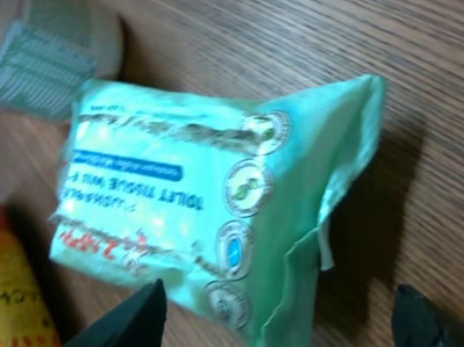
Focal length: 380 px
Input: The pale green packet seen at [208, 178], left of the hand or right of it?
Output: Going by the photo, left.
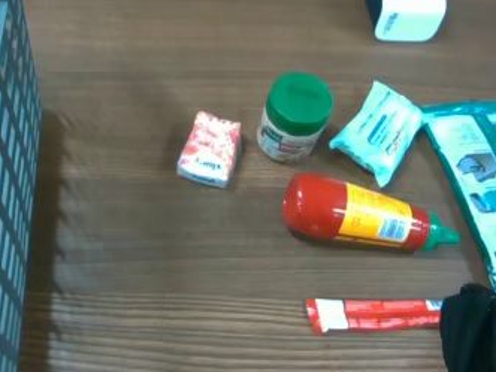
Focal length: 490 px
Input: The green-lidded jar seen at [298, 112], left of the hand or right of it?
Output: Going by the photo, right.
